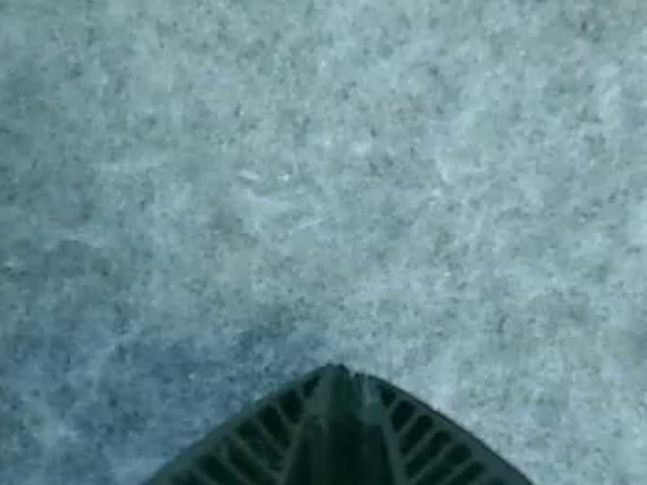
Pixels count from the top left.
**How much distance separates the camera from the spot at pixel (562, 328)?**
around 5 in

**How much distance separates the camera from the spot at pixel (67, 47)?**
around 6 in

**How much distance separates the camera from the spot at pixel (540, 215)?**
around 6 in

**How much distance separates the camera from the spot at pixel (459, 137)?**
around 6 in

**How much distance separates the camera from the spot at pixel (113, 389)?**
around 6 in

